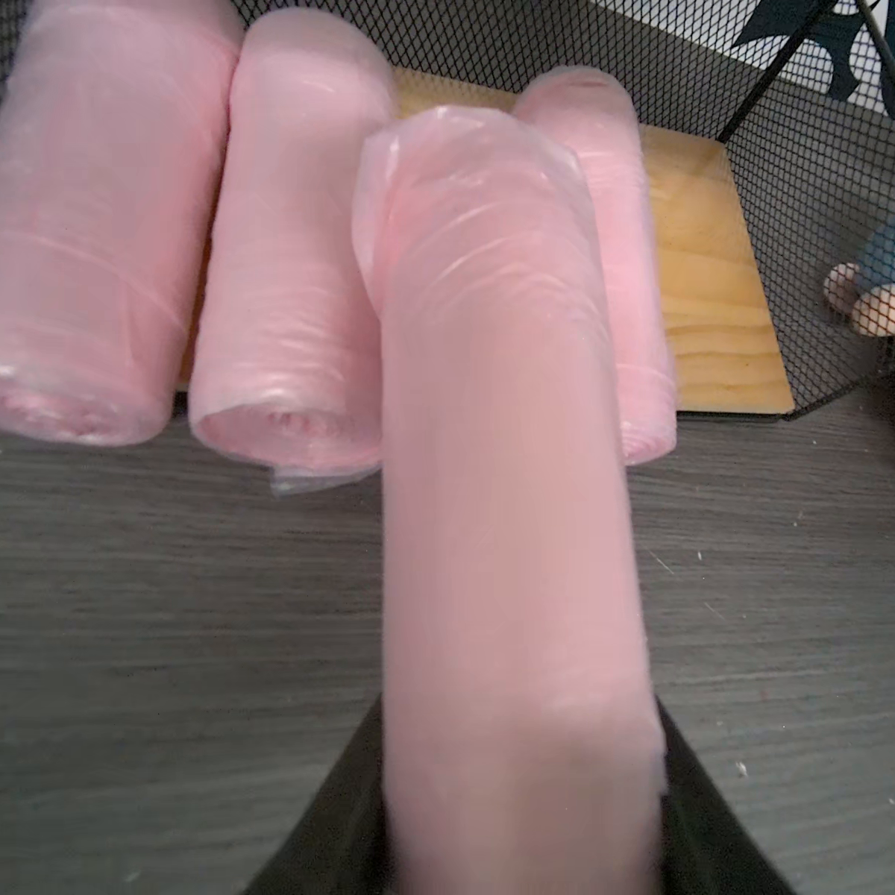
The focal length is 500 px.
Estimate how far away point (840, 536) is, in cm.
23.0
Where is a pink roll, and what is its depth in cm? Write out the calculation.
Location: (576, 104)
Endpoints: (560, 68), (676, 425)
Span in pixels = √((676 − 560)² + (425 − 68)²) = 375 px
True span ≈ 12.9 cm
Depth = focal length × true span ÷ span in pixels = 500 × 12.9 ÷ 375 = 17.2 cm
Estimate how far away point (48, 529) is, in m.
0.141
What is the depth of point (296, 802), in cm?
13.7
